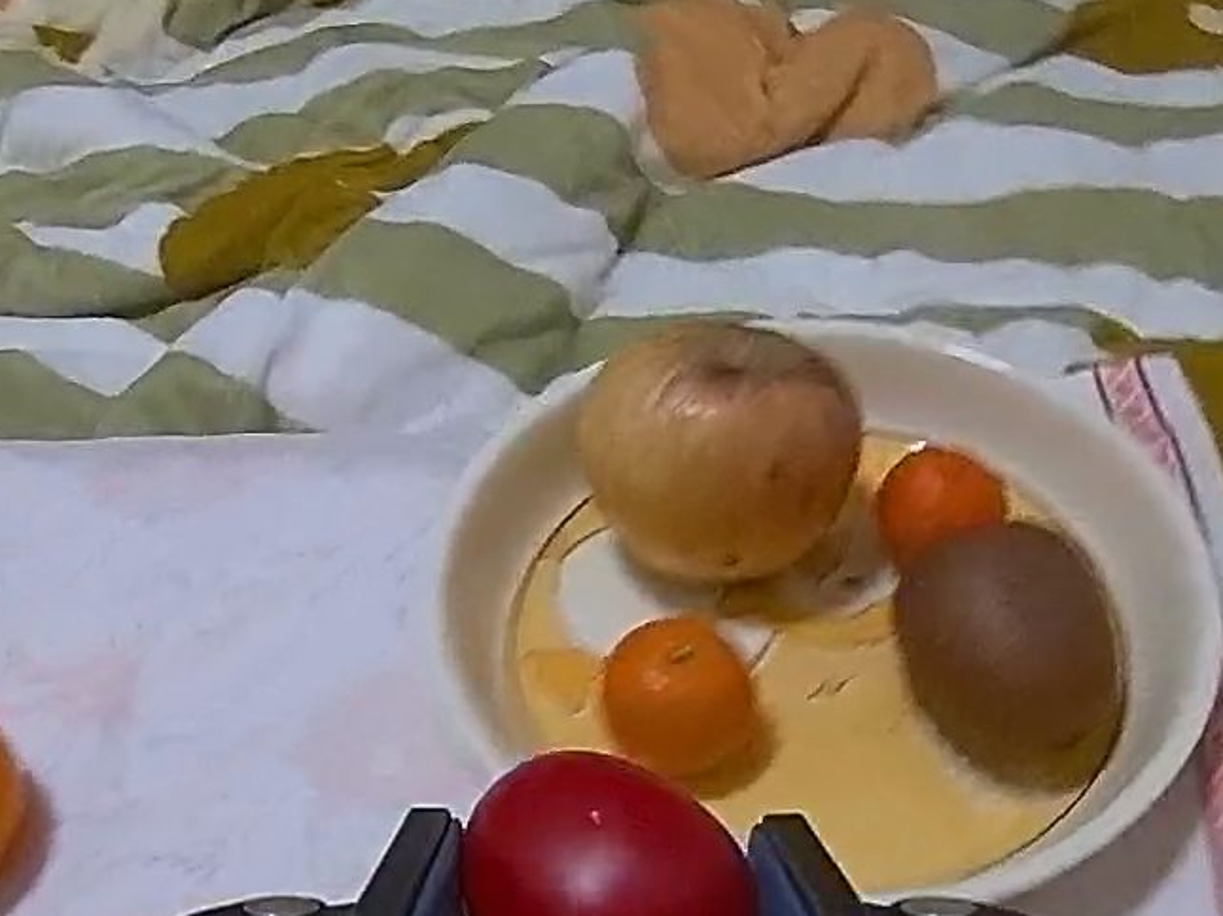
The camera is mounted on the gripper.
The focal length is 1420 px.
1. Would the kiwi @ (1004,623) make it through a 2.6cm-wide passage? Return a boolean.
False
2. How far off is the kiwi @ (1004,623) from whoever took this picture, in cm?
Around 32.4cm.
